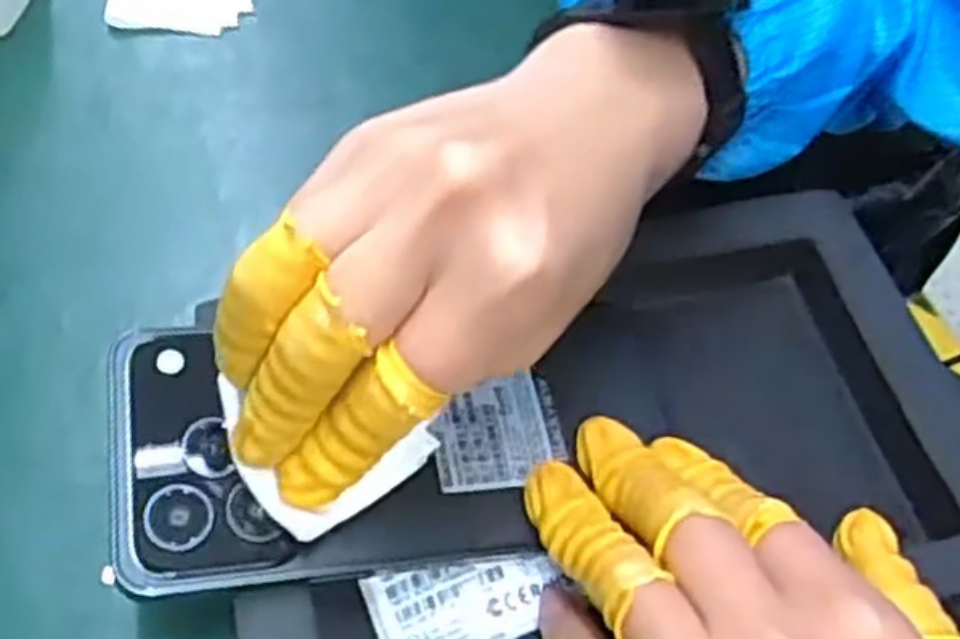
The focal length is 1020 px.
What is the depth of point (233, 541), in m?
0.278
